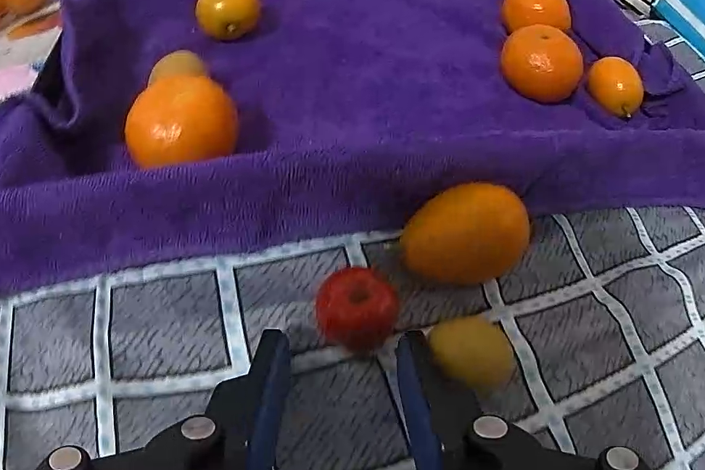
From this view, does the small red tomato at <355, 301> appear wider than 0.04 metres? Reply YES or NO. NO
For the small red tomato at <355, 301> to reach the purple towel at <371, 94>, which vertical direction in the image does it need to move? up
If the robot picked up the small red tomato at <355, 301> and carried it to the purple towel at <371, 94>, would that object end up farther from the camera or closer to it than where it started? farther
